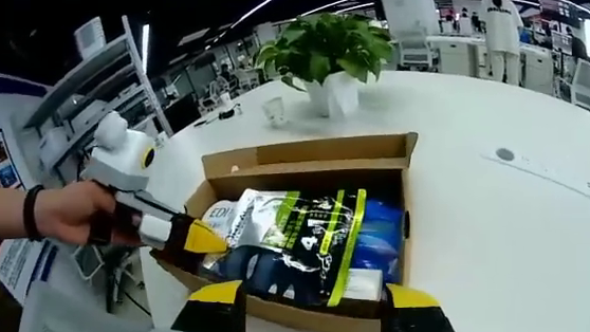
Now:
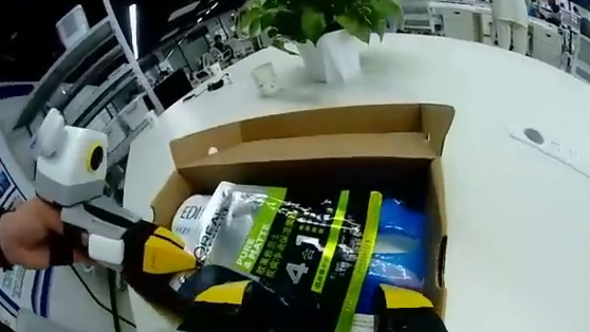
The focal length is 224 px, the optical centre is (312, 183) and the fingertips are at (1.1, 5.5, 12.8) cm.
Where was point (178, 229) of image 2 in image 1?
[208, 224]
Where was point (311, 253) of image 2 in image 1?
[319, 229]
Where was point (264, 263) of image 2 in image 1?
[285, 240]
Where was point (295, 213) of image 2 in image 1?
[306, 206]
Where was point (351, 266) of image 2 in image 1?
[346, 236]
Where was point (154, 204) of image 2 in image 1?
[187, 205]
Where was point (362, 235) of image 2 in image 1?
[353, 217]
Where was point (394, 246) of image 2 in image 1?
[377, 228]
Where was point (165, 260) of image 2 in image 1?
[202, 243]
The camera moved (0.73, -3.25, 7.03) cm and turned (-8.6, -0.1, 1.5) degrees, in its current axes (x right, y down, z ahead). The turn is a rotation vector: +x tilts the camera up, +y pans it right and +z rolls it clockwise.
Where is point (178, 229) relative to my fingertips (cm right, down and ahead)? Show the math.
In image 1: (208, 224)
Lens distortion: too large to triangulate
Depth by eye ≈ 21.1 cm
Right of the camera ≈ -14.8 cm
Down from the camera ≈ 5.2 cm
From the fingertips = (right, down, depth) - fingertips = (-14.8, 5.2, 21.1) - (1.1, 5.5, 12.8) = (-15.9, -0.3, 8.3) cm
Is that point where the fingertips would close? no
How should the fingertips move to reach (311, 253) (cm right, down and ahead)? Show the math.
In image 1: (319, 229)
Lens distortion: small
With the camera's turn undone = (319, 229) rotated by (8.6, 0.1, -1.5) degrees = (320, 195)
Parallax in y = 195 - 253 = -58 px
Pixels from centre = 195 - 183 = 12 px
Depth = (focal length × move down - pixels from centre × move ahead) / parallax = (224 × (-3.25) - 12 × 7.03) / (-58) = (-728 - 84.36) / (-58) = -812.36 / (-58) = 14.0 cm
Right of the camera = (x - centre x) × depth / focal length = (311 - 312) × 14.0 / 224 = -0.1 cm
Down from the camera = (y - centre y) × depth / focal length = (253 - 183) × 14.0 / 224 = 4.4 cm
From the fingertips = (right, down, depth) - fingertips = (-0.1, 4.4, 14.0) - (1.1, 5.5, 12.8) = (-1.2, -1.1, 1.2) cm
Is that point where the fingertips would close? maybe
